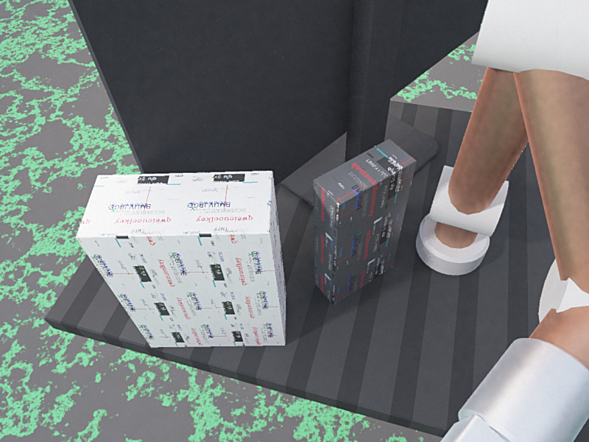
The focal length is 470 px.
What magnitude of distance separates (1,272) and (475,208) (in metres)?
1.580

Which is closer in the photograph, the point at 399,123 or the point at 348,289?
the point at 348,289

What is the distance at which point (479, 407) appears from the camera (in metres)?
0.299

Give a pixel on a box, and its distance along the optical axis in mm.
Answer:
(359, 218), 449 mm

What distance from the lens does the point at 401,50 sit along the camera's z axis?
2.031ft

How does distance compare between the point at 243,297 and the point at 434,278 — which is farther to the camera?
the point at 434,278

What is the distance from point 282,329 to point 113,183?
223 millimetres

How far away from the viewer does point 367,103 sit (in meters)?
0.576

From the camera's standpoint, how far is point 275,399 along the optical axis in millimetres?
1266

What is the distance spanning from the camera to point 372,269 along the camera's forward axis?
0.552 m

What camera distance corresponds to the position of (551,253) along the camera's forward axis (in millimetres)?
587

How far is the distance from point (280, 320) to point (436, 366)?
0.581 ft

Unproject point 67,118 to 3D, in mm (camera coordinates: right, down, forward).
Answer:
(-978, -442, 2035)

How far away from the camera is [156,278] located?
41.4cm

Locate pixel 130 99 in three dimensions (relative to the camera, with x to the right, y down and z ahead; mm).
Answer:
(-125, -92, 360)

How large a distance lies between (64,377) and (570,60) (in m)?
1.436

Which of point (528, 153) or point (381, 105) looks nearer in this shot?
point (381, 105)

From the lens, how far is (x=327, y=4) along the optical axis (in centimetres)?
46.4

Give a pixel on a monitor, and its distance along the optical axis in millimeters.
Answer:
(267, 79), 460 millimeters
